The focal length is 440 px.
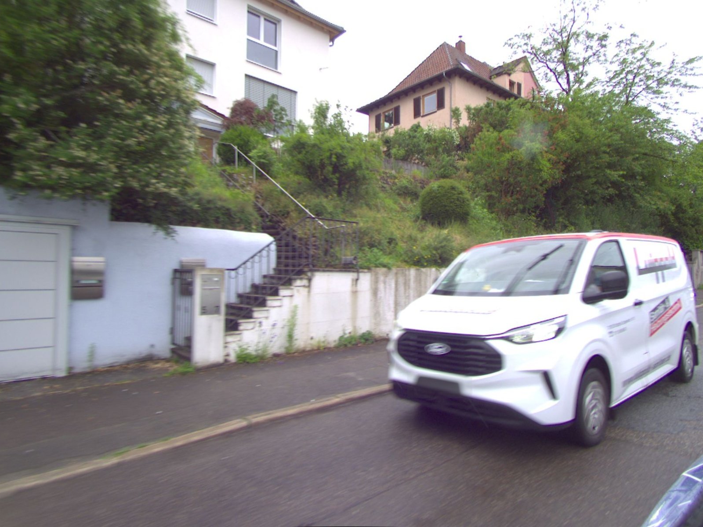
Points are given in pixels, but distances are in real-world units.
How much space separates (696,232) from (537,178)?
18764mm

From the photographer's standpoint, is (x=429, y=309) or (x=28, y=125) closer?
(x=429, y=309)

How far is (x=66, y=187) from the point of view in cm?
542

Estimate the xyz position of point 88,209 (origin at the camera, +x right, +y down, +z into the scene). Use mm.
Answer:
(-4054, -802, 6647)

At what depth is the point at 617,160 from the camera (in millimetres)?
19976

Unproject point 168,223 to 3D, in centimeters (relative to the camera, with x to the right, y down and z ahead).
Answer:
(-319, -66, 754)

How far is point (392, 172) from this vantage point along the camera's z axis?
1513cm

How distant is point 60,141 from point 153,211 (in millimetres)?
1888

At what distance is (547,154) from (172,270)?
11465 mm

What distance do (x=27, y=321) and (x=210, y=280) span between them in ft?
8.24

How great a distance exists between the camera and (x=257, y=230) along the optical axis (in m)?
10.1

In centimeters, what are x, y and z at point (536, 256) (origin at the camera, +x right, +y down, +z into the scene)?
(250, -9, 593)

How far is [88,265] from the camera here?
21.4 ft

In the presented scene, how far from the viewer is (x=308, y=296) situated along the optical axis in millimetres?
7834

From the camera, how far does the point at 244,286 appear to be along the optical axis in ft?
27.1

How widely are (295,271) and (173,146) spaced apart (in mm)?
2797

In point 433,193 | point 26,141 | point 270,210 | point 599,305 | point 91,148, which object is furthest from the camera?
point 433,193

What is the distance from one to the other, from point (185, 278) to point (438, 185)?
7.97 metres

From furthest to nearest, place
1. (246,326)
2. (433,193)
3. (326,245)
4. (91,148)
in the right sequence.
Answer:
(433,193), (326,245), (246,326), (91,148)

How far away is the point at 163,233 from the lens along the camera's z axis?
7.33 meters

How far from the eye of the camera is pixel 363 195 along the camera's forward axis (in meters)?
12.6

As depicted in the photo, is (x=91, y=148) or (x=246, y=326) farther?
(x=246, y=326)

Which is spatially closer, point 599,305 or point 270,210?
point 599,305
